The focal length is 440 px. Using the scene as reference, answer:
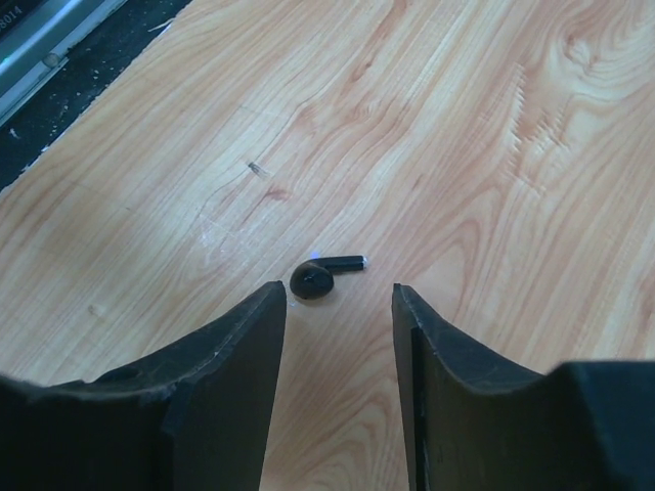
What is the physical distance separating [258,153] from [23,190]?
0.094 metres

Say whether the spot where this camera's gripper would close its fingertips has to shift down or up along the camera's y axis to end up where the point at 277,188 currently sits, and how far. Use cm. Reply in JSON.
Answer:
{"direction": "up", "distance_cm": 4.1}

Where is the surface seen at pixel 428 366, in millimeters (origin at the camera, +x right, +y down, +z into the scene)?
(19, 23, 81)

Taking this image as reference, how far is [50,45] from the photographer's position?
20.8cm

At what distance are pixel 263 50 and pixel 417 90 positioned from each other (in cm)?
7.3

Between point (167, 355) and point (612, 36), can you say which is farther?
point (612, 36)

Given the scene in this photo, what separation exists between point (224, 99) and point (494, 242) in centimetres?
13.4

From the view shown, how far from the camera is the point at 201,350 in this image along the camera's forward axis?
3.56 inches

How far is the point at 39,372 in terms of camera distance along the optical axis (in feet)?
0.540

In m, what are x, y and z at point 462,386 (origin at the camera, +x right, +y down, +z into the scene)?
(0.019, 0.020, 0.061)

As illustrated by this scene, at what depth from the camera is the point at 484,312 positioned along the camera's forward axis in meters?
0.177

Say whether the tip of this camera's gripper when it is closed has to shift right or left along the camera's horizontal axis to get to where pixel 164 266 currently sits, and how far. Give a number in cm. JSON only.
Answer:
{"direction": "left", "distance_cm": 6.7}

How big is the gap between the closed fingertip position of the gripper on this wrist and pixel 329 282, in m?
0.019

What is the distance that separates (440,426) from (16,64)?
230mm

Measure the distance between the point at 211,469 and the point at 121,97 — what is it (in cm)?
17.1

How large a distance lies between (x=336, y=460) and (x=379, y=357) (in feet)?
0.133

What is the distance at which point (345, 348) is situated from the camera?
17.2 cm

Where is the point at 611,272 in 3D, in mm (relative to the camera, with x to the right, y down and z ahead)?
(125, 12, 184)

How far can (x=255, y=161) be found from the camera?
0.621 feet

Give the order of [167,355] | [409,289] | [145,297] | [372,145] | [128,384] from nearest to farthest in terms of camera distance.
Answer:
[128,384], [167,355], [409,289], [145,297], [372,145]

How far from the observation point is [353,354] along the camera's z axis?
0.171 meters

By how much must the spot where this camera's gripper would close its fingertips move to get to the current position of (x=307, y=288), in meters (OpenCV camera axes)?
(-0.011, -0.001, 0.018)

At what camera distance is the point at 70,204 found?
0.593 ft

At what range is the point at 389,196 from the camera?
18.8cm

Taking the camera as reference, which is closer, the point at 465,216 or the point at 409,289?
the point at 409,289

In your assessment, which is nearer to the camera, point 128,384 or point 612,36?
point 128,384

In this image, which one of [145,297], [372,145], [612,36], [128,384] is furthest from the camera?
[612,36]
